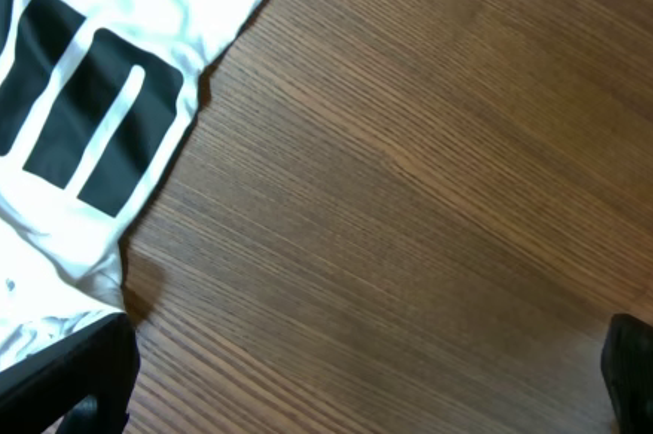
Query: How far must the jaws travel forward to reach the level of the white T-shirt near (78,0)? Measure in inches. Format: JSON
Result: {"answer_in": 6.4}
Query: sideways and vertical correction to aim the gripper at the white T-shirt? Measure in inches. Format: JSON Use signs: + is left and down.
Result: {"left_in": 5.4, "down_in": -1.7}
